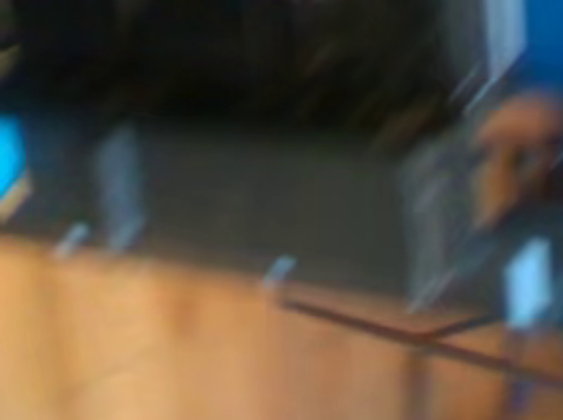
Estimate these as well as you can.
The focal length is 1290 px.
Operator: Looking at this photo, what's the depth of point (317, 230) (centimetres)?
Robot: Approximately 19.3 centimetres.
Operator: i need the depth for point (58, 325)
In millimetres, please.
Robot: 1330 millimetres or so.
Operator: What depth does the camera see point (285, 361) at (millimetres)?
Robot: 1686 millimetres, roughly.
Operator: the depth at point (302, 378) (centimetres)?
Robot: I'd say 172.5 centimetres.
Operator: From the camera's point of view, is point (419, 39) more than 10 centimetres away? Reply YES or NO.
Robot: YES
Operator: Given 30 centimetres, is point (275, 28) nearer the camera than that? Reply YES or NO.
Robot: YES
